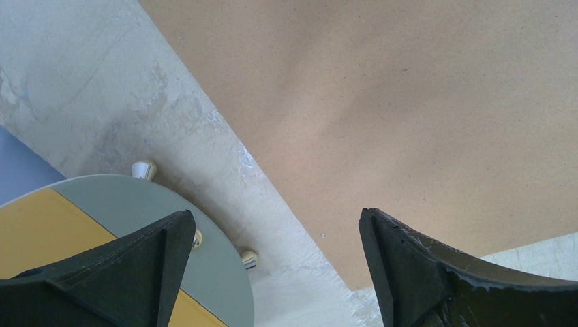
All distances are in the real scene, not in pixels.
the point at (23, 150) to the point at (120, 302) dist: 0.371 m
the point at (511, 163) observed depth: 0.239 m
the point at (535, 110) depth estimate: 0.217 m
proximity winner the point at (23, 150) vs the point at (245, 150): The point at (245, 150)
